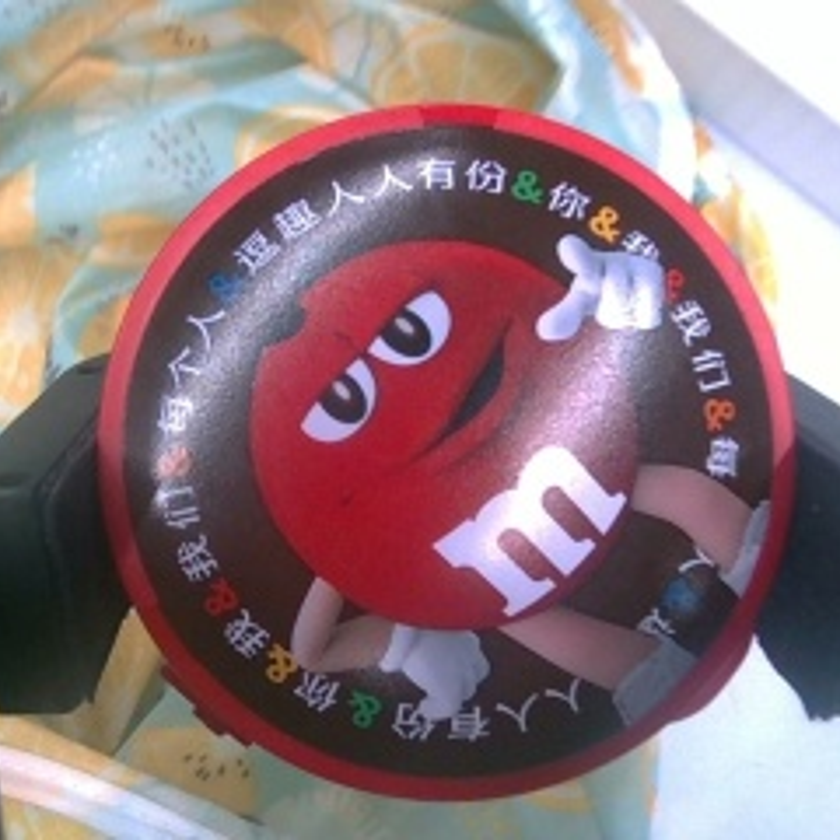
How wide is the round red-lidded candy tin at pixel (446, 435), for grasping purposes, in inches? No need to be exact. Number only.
3

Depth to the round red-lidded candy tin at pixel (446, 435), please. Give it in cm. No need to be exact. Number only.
8

